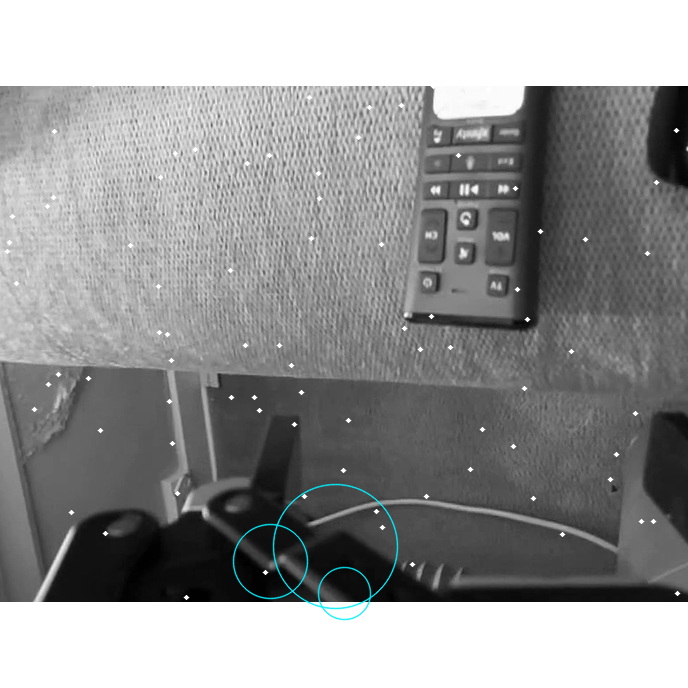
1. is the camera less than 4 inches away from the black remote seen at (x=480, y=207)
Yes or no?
no
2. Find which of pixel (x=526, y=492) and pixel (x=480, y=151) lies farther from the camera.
pixel (x=526, y=492)
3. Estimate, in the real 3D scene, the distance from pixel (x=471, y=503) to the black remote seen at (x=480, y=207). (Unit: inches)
roughly 38 inches
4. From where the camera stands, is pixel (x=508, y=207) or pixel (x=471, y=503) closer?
pixel (x=508, y=207)
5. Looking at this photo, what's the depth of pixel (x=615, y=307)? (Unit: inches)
roughly 10 inches
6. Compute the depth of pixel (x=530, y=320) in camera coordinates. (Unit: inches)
roughly 10 inches
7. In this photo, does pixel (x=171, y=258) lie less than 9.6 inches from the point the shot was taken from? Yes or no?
no
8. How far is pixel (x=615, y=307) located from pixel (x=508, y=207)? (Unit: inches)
roughly 3 inches
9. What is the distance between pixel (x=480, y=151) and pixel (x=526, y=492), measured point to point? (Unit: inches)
roughly 37 inches
